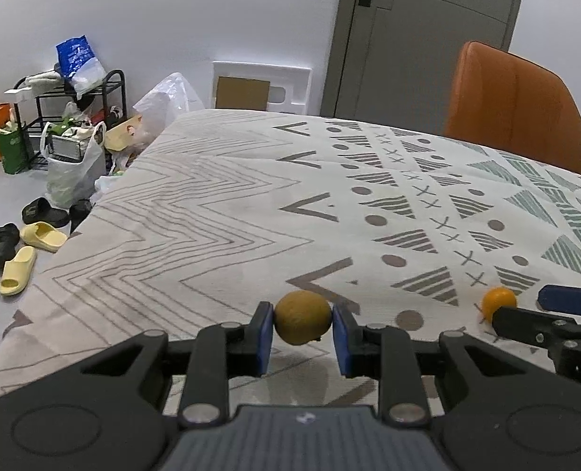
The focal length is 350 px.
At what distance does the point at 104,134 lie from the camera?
1.378 meters

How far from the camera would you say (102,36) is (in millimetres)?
1374

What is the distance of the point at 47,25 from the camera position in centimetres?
128.6

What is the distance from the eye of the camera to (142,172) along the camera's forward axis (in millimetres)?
302

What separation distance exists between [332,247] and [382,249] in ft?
0.122

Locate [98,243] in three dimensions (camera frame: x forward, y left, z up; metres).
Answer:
(0.220, 0.135, -0.006)

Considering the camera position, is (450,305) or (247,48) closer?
(450,305)

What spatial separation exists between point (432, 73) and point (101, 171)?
1.633 meters

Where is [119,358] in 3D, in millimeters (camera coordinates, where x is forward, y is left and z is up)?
(81, 45, -33)

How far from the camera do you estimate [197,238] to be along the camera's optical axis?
0.777ft

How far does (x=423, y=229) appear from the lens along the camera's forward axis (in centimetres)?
27.3

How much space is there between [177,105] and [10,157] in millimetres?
1109

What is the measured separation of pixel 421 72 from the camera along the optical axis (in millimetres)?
1489

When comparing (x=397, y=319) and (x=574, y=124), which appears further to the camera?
(x=574, y=124)

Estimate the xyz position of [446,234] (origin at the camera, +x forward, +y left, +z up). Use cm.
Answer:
(27.0, -12.8, 0.0)

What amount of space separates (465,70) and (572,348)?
2.224 ft

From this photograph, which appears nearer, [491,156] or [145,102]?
[491,156]

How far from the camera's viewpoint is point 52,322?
16.4 cm

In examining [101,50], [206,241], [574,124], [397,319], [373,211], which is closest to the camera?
[397,319]

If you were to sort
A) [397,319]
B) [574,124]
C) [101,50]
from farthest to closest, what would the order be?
[101,50] > [574,124] > [397,319]

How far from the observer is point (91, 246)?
0.218 metres

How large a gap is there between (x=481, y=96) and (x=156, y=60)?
1475 mm

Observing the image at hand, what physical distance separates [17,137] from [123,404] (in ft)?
6.966
